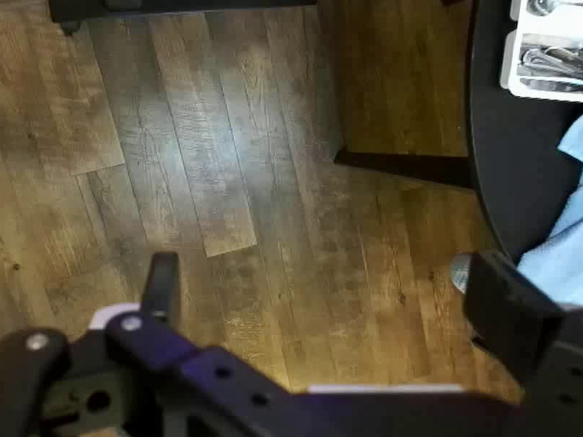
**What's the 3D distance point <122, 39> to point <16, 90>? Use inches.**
around 12.2 in

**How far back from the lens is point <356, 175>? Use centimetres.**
around 161.1 cm

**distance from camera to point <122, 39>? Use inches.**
around 54.5 in

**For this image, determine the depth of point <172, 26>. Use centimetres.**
around 141.5 cm

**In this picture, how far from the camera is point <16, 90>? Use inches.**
around 52.3 in

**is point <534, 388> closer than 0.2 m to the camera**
yes

